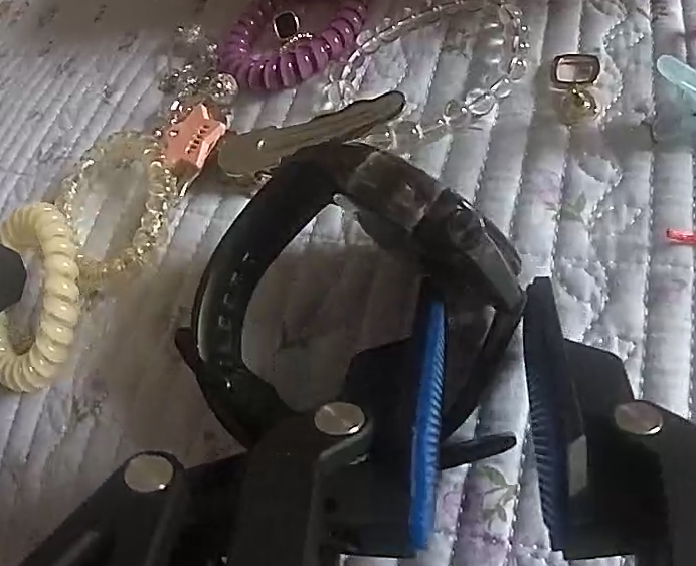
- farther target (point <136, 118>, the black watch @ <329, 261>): point <136, 118>
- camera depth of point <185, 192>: 7 inches
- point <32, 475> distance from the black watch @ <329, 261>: 4 inches
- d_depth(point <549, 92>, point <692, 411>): 2 inches
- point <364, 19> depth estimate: 8 inches
